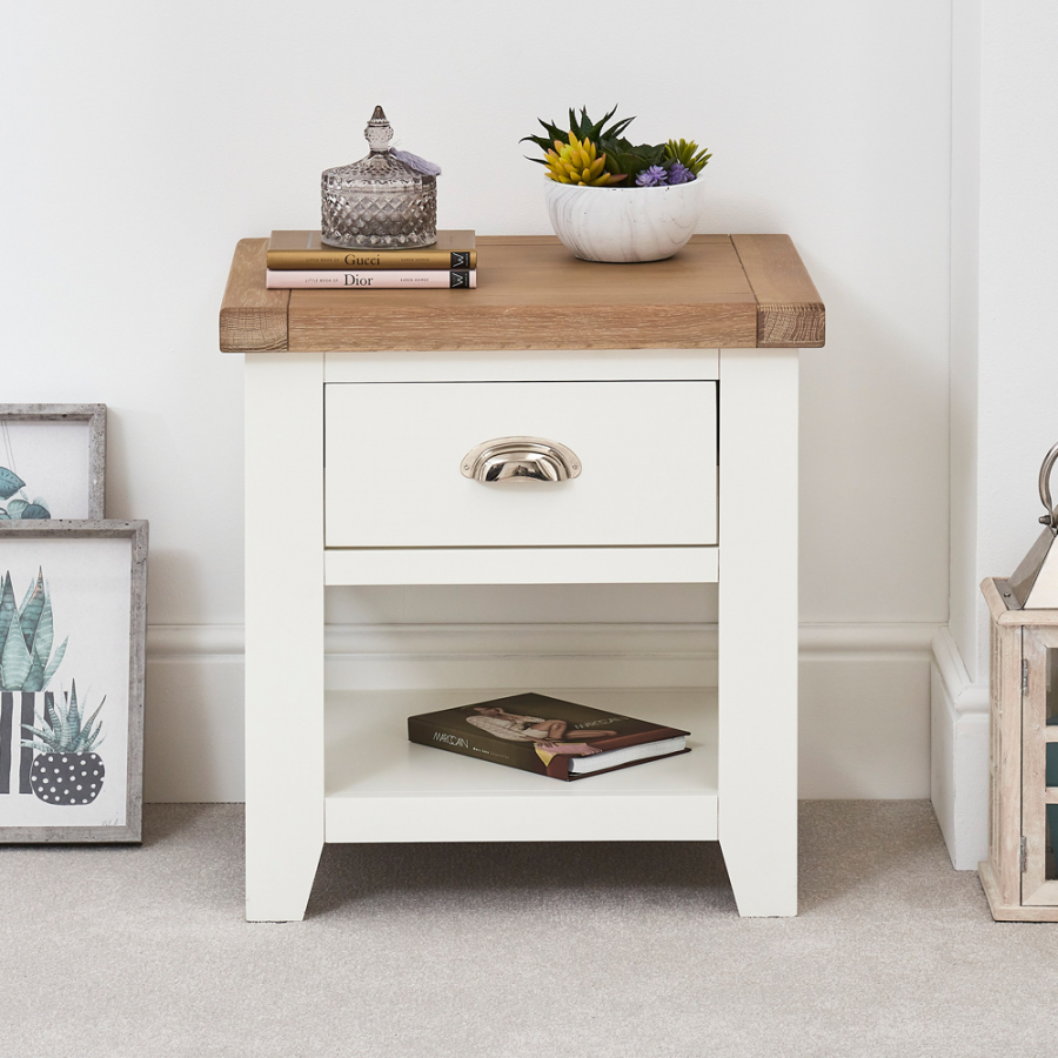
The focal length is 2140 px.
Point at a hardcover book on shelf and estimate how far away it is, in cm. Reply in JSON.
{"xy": [547, 736], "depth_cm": 196.5}
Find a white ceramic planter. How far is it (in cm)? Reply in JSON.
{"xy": [623, 220], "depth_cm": 194.0}
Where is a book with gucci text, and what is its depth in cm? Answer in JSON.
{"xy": [370, 256], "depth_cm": 185.8}
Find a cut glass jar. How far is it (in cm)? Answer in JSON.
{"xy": [380, 196], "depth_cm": 190.4}
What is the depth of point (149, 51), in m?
2.091
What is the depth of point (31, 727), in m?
2.078
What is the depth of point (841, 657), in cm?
218.3
